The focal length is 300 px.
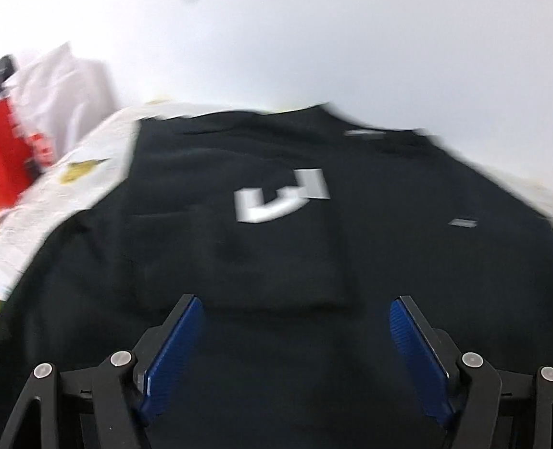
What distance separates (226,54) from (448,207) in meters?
0.45

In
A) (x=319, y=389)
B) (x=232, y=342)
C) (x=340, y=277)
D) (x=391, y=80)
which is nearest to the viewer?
(x=319, y=389)

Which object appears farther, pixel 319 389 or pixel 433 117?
pixel 433 117

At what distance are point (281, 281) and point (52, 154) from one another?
62.2 centimetres

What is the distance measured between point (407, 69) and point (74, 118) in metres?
0.69

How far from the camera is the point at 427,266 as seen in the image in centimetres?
25.3

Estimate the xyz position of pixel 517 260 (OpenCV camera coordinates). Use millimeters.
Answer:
(271, 42, 256)

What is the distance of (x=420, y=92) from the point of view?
41.8cm

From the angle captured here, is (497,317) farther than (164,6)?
No

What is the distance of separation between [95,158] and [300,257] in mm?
367

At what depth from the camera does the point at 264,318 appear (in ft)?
0.76

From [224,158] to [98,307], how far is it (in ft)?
0.73

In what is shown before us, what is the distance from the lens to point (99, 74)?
54.6cm

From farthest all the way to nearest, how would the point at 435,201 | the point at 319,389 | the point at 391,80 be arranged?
the point at 391,80 → the point at 435,201 → the point at 319,389

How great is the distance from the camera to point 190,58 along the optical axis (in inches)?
19.61

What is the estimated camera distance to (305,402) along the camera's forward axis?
0.19 metres

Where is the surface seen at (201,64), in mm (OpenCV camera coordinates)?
(-147, -305, 502)

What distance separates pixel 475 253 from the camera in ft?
0.86

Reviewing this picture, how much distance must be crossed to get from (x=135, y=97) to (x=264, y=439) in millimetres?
688

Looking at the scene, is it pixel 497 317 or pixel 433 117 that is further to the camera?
pixel 433 117

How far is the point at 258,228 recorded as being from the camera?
284 millimetres

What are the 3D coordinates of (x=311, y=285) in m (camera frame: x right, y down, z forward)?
(0.029, 0.051, 0.245)

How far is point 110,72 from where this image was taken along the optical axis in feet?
1.84
